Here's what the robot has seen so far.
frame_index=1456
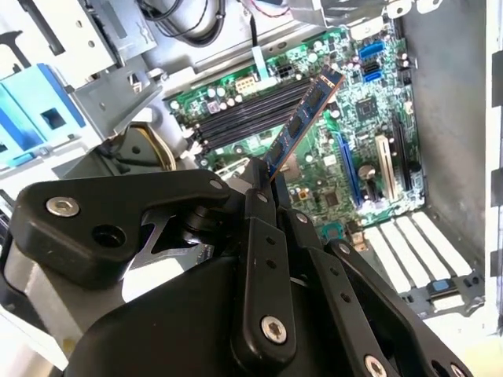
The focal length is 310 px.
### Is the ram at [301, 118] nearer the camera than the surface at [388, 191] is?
Yes

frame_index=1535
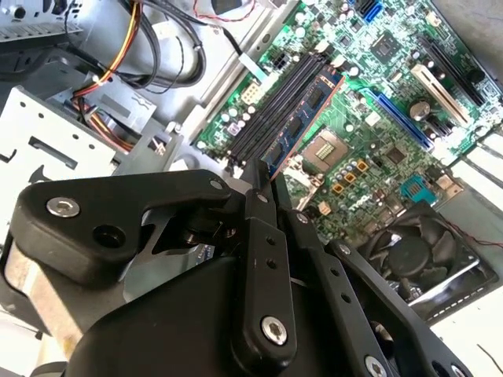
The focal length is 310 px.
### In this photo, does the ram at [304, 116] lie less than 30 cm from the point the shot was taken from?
Yes

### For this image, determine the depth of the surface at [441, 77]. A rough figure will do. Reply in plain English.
About 30 cm.

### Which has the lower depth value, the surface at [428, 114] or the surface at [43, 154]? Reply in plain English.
Should be the surface at [43, 154].

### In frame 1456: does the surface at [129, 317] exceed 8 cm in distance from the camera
No

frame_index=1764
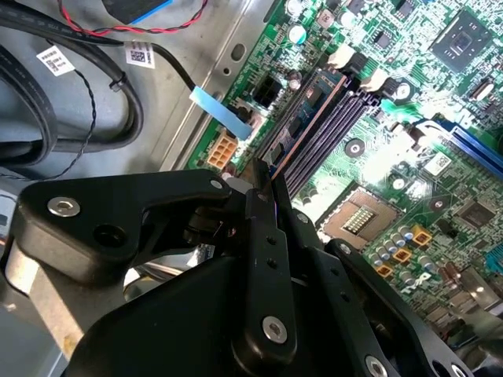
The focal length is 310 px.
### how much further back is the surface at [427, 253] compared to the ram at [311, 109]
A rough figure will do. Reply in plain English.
About 7 cm.

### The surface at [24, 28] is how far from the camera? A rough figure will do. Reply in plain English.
It's roughly 13 cm from the lens.

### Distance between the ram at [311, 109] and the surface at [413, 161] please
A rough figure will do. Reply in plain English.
They're about 8 cm apart.

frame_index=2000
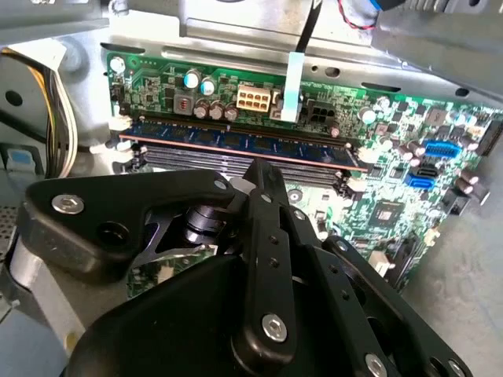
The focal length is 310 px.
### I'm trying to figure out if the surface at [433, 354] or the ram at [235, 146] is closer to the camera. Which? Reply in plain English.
Closer: the surface at [433, 354]

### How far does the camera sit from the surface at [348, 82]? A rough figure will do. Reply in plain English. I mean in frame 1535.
Its depth is about 31 cm.

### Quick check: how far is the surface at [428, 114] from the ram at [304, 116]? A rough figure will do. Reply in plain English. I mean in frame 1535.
Looks like 25 cm.

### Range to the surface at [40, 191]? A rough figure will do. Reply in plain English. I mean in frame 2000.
Roughly 7 cm from the viewpoint.

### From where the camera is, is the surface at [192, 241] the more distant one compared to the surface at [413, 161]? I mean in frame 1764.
No

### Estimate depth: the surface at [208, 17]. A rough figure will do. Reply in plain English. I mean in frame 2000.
The depth is 18 cm.

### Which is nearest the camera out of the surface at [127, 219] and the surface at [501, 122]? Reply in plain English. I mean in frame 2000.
The surface at [127, 219] is closer to the camera.

